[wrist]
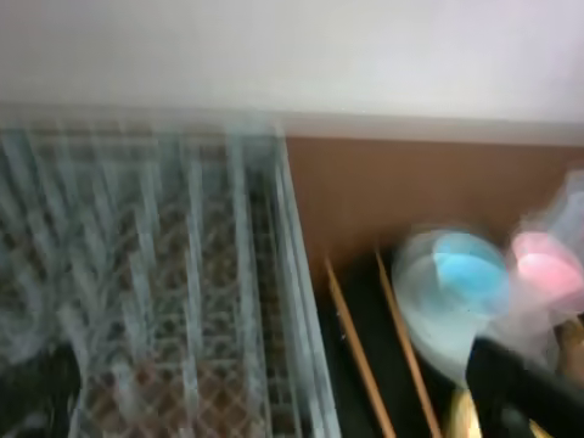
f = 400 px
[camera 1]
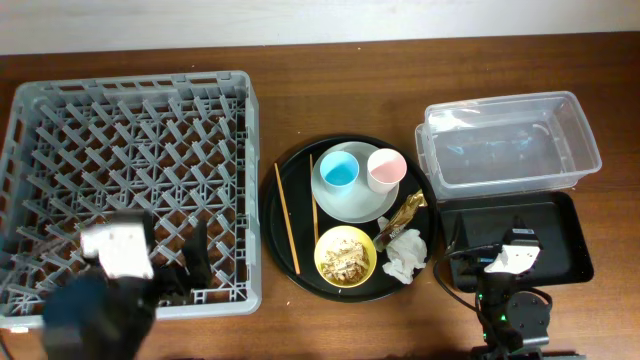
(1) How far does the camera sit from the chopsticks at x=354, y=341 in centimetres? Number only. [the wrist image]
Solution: 44.2
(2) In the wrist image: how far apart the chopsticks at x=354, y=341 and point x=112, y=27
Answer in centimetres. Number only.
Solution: 53.8
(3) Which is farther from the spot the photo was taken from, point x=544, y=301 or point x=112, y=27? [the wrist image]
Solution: point x=112, y=27
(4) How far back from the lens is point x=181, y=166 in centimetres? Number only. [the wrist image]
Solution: 55.6
